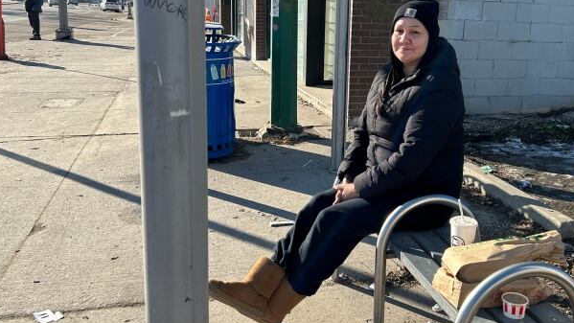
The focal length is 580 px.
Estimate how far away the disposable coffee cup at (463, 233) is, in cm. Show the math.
Endpoints: (463, 215), (463, 245)
Real size ≈ 13.5 cm
Size in pixels = 245 − 215 = 30 px
Distance = focal length × real size ÷ size in pixels = 580 × 13.5 ÷ 30 = 261.0 cm
